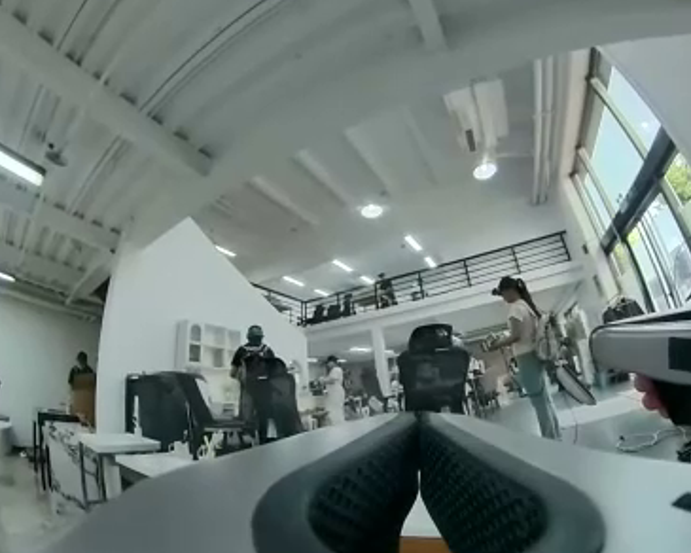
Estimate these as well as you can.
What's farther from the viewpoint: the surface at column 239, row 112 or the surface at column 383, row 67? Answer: the surface at column 239, row 112
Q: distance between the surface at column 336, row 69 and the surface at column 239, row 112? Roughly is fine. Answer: 0.9m
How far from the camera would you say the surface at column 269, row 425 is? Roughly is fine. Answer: 2.5m
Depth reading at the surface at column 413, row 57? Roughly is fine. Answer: 1.6m
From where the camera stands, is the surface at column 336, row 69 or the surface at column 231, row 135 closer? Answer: the surface at column 336, row 69
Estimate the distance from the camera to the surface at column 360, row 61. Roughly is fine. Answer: 1.7m
